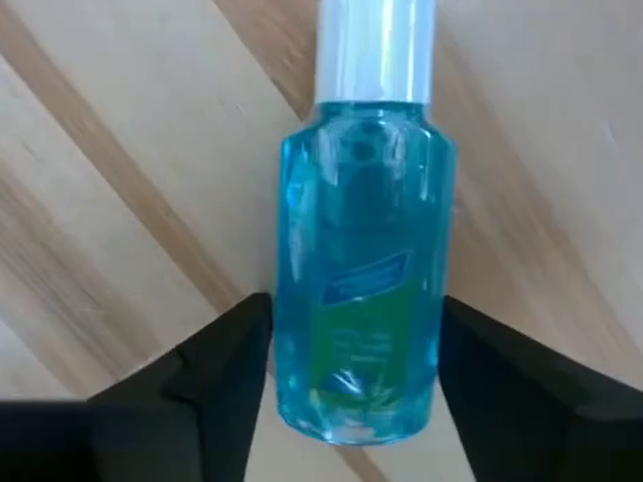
As far as I can tell, the blue mouthwash bottle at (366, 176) is 8.2 cm from the camera.
The distance from the fingertips to the white cap is 6.5 cm.
Aligning the claw with the blue mouthwash bottle in the gripper's frame takes 0.0 cm right and 3.7 cm up.
